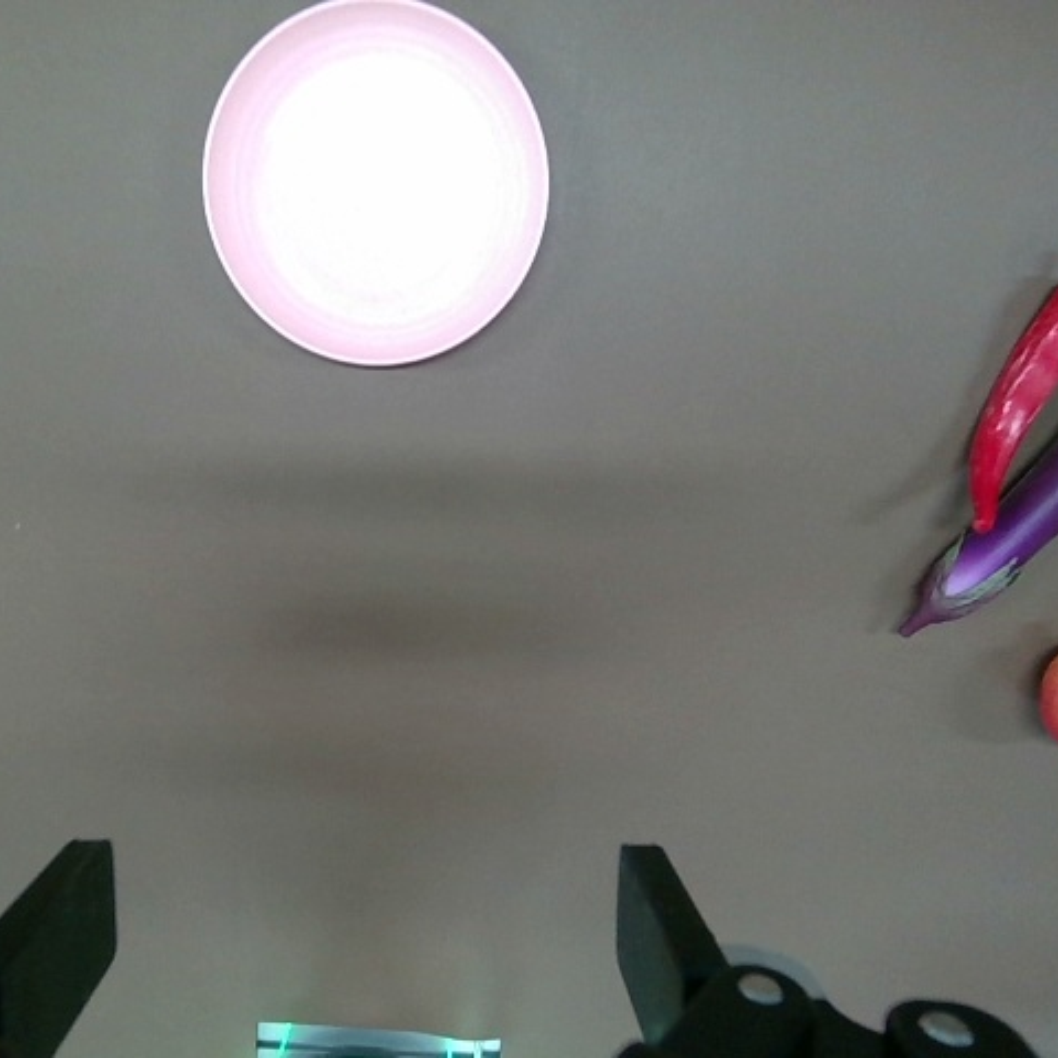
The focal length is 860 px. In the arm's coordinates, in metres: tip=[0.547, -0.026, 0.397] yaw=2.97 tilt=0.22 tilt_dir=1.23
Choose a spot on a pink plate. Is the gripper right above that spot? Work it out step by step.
Pink plate: at (375, 142)
Spot straight below the gripper: (428, 449)
Error right in the image ≈ -0.026 m
Error up in the image ≈ 0.181 m
Image right, in the arm's axes = (cos(yaw), sin(yaw)) = (cos(2.97), sin(2.97)) = (-0.985, 0.171)
Image up, in the arm's axes = (-sin(yaw), cos(yaw)) = (-0.171, -0.985)
Move = error right × image right + error up × image up = -0.026 × (-0.985, 0.171) + 0.181 × (-0.171, -0.985) = (-0.005, -0.183) m
Goal = tip + move = (0.547, -0.026) + (-0.005, -0.183) = (0.542, -0.209) m
Length of the move = √((-0.005)² + (-0.183)²) = 0.183 m
Lined up (within 0.02 m)? 0.183 ≥ 0.02, so no
